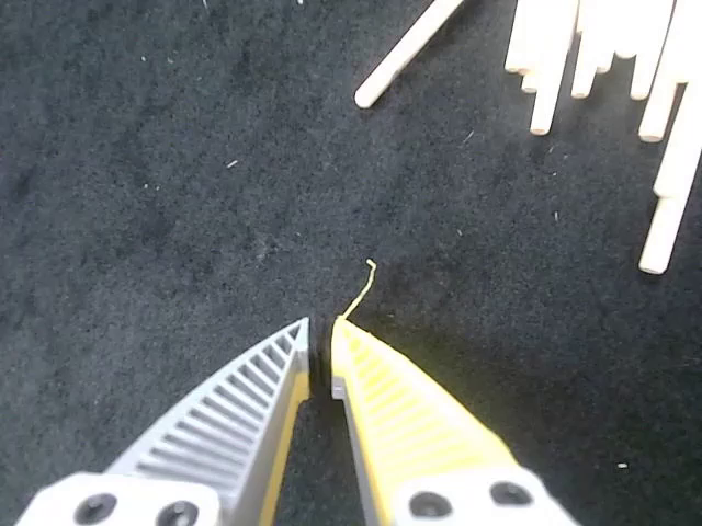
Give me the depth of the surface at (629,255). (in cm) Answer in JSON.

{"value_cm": 13.1}

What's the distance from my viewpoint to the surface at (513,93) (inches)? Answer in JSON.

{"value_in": 5.5}

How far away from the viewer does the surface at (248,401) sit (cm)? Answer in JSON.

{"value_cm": 9.6}

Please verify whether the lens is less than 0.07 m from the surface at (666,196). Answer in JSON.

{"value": false}

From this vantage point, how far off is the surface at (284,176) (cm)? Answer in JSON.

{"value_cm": 14.3}

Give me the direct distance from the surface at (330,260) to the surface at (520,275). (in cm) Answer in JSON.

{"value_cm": 5.2}

